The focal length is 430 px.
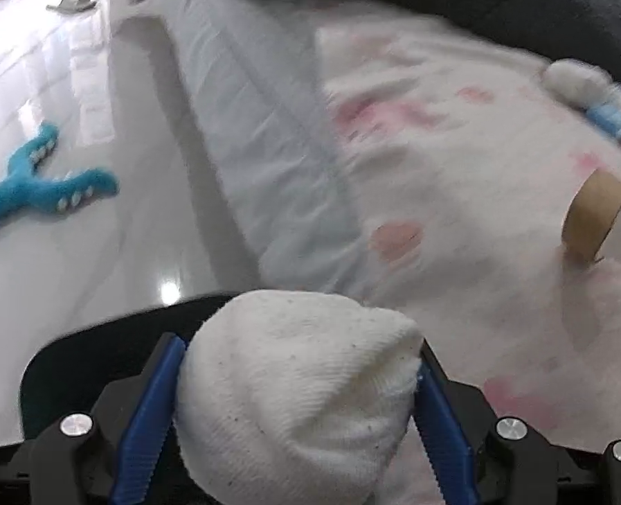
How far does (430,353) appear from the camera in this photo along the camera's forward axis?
0.344 feet

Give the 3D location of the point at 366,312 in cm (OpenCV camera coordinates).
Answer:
(1.4, 1.4, 10.2)

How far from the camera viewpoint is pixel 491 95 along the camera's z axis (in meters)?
0.283

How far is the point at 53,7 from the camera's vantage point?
4.122 feet

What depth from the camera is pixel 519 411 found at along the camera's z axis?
0.596 feet

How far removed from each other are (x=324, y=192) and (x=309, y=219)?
29mm

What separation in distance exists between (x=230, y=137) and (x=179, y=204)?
33.2 cm

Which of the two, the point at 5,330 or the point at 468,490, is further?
the point at 5,330

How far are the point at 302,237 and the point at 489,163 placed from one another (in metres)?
0.157

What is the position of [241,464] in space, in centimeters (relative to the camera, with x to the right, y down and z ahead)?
(-1.3, 4.3, 7.8)

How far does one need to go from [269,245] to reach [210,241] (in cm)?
32.8

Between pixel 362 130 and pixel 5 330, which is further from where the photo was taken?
pixel 5 330

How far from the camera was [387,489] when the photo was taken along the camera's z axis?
24.1 cm

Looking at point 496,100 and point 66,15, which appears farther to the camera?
point 66,15

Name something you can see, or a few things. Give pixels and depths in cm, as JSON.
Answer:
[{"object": "sock", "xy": [295, 412], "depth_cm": 7.7}]

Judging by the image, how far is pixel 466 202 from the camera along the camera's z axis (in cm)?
21.8

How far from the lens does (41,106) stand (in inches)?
34.24

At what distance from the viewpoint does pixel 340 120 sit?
27.4 cm
